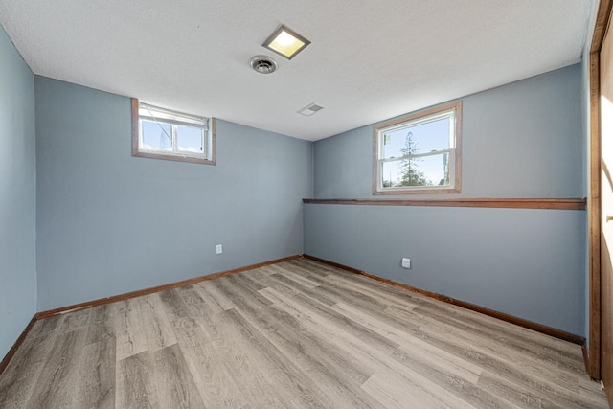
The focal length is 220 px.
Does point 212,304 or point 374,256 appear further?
point 374,256

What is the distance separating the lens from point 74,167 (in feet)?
7.02

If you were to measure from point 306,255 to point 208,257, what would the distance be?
5.76 feet

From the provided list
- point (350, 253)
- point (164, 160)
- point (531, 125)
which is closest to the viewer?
point (531, 125)

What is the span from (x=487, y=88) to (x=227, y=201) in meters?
3.31

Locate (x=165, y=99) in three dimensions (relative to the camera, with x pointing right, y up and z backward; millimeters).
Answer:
(-1574, 1174, -2436)

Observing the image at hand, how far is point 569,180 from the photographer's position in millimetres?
1800

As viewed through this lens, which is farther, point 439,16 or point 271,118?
point 271,118

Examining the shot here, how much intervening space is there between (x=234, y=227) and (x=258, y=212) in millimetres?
456

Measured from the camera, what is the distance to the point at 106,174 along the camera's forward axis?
2.31m

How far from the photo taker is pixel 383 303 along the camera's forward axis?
2299 mm

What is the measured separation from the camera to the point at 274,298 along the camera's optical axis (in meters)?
2.42

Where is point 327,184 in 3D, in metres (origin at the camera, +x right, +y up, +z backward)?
(0.37, 0.36, -3.94)

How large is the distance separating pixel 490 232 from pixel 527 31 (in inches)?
61.3

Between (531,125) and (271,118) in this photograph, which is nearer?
(531,125)

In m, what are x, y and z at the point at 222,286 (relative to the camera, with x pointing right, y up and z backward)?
(-1.05, -1.03, -2.74)

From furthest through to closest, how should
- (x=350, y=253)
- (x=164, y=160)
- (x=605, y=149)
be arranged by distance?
(x=350, y=253) → (x=164, y=160) → (x=605, y=149)

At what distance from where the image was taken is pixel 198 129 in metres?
3.01

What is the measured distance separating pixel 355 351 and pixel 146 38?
266 centimetres

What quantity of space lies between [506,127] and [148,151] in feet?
12.5

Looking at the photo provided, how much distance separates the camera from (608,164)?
1123mm

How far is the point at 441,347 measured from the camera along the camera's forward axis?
5.26 feet

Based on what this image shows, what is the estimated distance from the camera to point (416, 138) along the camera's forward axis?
9.32ft
